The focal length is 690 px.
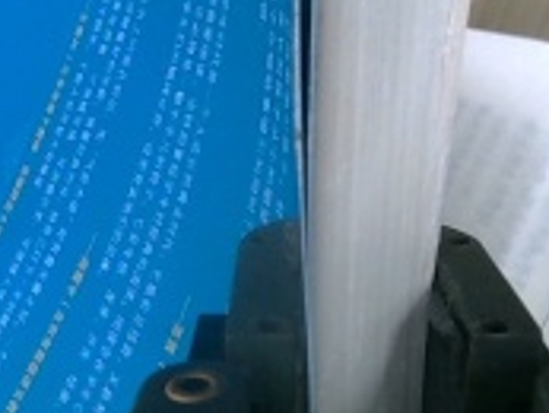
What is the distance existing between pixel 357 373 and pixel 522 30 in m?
0.221

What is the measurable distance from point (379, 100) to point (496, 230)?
0.352ft

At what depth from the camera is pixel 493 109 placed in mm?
178

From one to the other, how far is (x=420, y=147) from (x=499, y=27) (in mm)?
212

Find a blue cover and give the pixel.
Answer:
(93, 141)

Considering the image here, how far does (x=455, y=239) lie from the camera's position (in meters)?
0.108

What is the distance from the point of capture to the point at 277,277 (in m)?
0.094

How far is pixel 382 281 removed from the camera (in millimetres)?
84

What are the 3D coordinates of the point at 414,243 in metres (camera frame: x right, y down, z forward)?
(0.017, 0.004, 0.084)

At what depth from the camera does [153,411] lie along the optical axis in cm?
6.8

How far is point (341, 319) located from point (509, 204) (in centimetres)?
10.4

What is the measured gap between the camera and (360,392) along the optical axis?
0.087m

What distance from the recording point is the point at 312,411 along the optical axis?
8.6 cm

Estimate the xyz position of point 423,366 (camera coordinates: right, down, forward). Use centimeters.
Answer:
(2.0, 2.1, 8.9)

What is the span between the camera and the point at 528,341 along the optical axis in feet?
0.250
